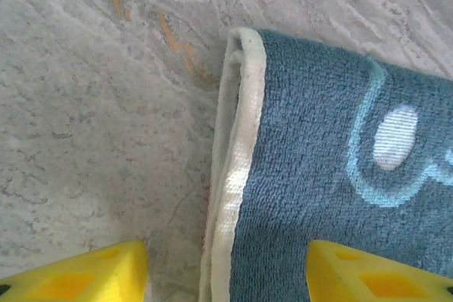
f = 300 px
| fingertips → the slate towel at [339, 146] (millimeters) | 56 |
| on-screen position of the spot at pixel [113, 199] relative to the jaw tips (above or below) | above |
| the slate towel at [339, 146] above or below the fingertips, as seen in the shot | above |
